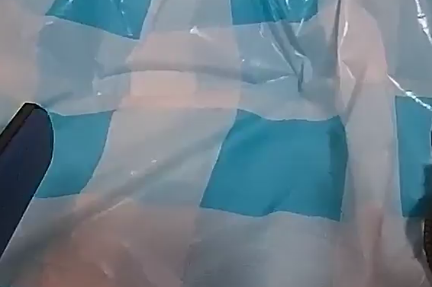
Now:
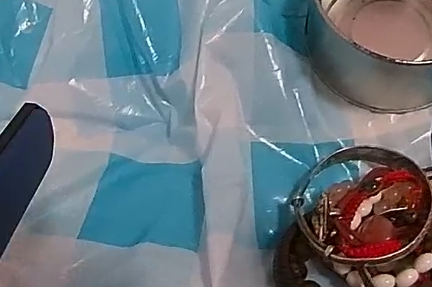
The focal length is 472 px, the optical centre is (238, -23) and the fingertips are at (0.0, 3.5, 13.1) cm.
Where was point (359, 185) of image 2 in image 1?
out of view
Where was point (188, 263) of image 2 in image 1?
[329, 234]
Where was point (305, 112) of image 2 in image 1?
out of view
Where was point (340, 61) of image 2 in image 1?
out of view
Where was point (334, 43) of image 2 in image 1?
out of view
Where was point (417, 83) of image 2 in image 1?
out of view
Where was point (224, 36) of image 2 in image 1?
out of view
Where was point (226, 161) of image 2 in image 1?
[373, 117]
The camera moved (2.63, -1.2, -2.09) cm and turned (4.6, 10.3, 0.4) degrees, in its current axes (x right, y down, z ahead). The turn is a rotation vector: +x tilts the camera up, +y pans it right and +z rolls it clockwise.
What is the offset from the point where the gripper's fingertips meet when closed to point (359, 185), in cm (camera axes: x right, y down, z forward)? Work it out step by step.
In image 1: out of view, so can't triangulate
Depth by eye ≈ 18.3 cm
Right of the camera ≈ 5.2 cm
Down from the camera ≈ 8.9 cm
Offset = (right, down, depth) − fingertips = (5.2, 8.9, 18.3) − (0.0, 3.5, 13.1) = (5.2, 5.4, 5.2) cm
Between the fingers? no
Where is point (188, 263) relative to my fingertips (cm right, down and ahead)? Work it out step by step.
In image 1: (329, 234)
Lens distortion: too large to triangulate
Depth by eye ≈ 16.2 cm
Right of the camera ≈ -2.0 cm
Down from the camera ≈ 11.4 cm
Offset = (right, down, depth) − fingertips = (-2.0, 11.4, 16.2) − (0.0, 3.5, 13.1) = (-2.0, 7.9, 3.1) cm
Between the fingers? no
